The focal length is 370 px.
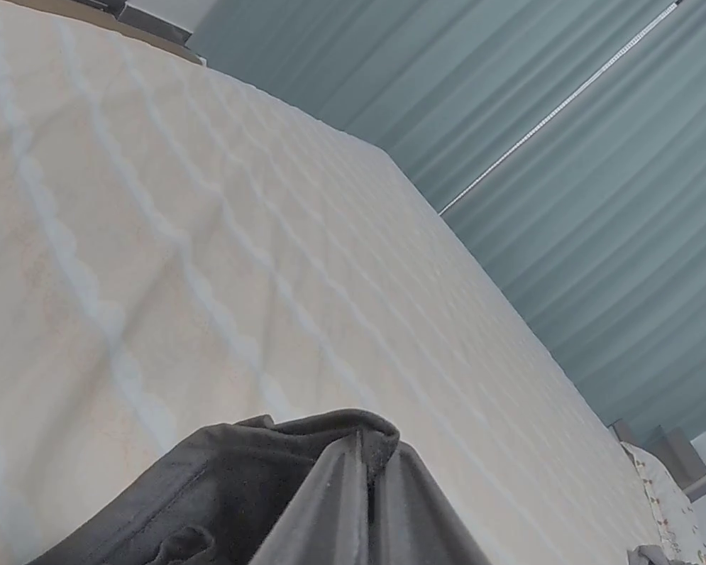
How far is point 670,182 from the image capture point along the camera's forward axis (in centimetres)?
113.4

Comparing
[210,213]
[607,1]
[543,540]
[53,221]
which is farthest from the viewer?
[607,1]

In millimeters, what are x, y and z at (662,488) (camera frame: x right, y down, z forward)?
(1087, 757, 962)

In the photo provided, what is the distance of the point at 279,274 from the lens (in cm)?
30.8

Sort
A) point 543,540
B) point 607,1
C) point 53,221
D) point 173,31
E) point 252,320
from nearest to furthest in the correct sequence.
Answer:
point 53,221 → point 252,320 → point 543,540 → point 607,1 → point 173,31

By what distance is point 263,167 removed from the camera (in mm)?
424

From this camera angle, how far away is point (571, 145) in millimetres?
1239

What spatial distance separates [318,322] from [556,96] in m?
1.439

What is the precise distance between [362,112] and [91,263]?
59.84 inches

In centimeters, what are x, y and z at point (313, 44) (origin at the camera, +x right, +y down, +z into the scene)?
(-18.8, -109.2, 149.3)

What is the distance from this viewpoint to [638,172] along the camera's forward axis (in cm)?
117.2

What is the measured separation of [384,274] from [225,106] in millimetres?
315

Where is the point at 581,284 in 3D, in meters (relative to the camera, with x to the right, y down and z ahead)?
(0.936, 0.017, 1.355)

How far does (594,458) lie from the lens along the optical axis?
0.727 m

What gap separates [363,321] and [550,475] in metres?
0.387

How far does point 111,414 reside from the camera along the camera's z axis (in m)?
0.142

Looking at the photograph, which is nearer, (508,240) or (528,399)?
(528,399)

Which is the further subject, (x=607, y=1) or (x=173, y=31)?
(x=173, y=31)

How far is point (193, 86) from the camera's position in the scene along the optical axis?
1.352 feet

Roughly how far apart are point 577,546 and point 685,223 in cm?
143.1

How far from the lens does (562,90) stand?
1196 mm

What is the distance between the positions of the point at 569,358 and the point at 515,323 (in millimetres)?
667

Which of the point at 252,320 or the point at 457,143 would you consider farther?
the point at 457,143
